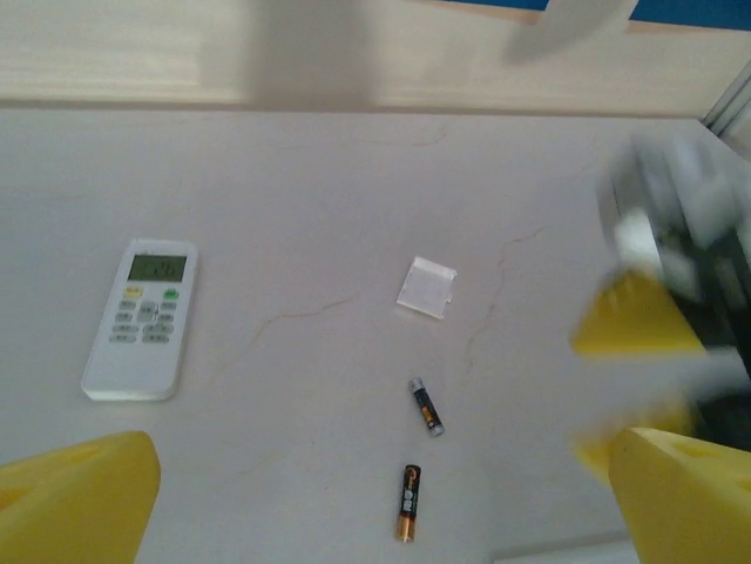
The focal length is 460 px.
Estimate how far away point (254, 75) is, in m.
0.518
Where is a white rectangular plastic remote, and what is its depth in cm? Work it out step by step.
Pixel: (134, 358)
Opposite edges: (104, 315), (185, 328)
Size in the image = sqrt((185 - 104)**2 + (328 - 315)**2) = 82 px
True size ~ 5.5 cm
Depth = focal length * true size / size in the image = 460 * 5.5 / 82 = 30.9 cm
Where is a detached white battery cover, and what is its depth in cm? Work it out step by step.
Pixel: (426, 290)
Opposite edges: (405, 279), (452, 296)
Size in the image = sqrt((452 - 405)**2 + (296 - 279)**2) = 50 px
True size ~ 4.2 cm
Depth = focal length * true size / size in the image = 460 * 4.2 / 50 = 38.6 cm
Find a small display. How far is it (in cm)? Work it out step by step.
Pixel: (149, 267)
Opposite edges: (132, 267), (184, 269)
Size in the image = sqrt((184 - 132)**2 + (269 - 267)**2) = 52 px
True size ~ 3.7 cm
Depth = focal length * true size / size in the image = 460 * 3.7 / 52 = 32.7 cm
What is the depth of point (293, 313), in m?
0.359
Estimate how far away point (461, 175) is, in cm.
51.6
